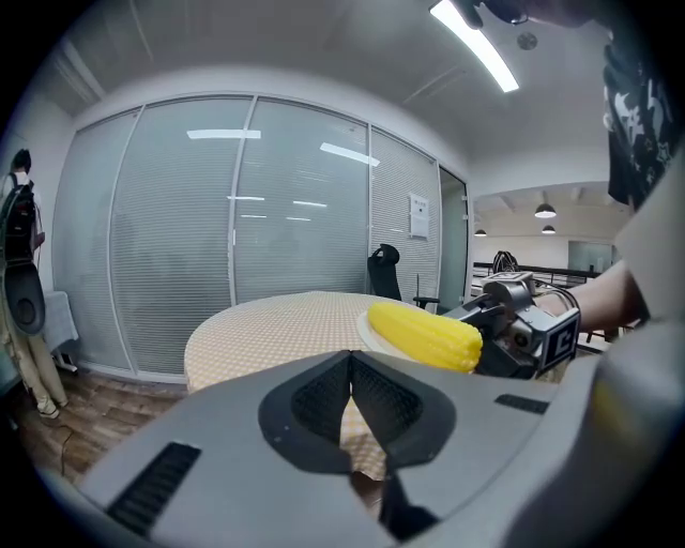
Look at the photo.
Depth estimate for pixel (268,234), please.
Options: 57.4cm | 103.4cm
103.4cm
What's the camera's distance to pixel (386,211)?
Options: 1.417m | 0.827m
1.417m
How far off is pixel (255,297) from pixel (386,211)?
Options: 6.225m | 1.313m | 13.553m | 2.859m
1.313m
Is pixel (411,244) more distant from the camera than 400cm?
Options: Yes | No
No
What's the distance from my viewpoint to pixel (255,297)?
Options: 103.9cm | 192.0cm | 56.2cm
103.9cm
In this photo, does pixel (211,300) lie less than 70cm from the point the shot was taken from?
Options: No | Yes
No
